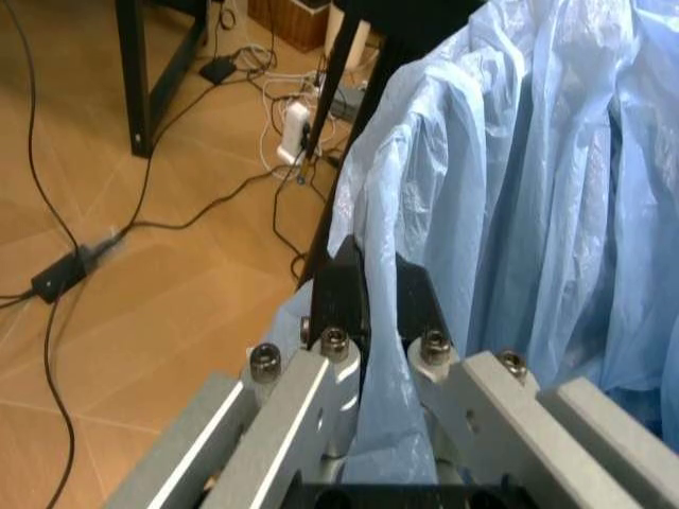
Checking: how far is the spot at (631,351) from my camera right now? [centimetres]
15.3
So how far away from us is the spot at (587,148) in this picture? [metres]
0.147
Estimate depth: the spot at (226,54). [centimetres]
160.7
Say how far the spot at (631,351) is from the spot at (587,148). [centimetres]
7.1
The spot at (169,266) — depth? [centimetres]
94.0
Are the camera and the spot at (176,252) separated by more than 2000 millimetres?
No.
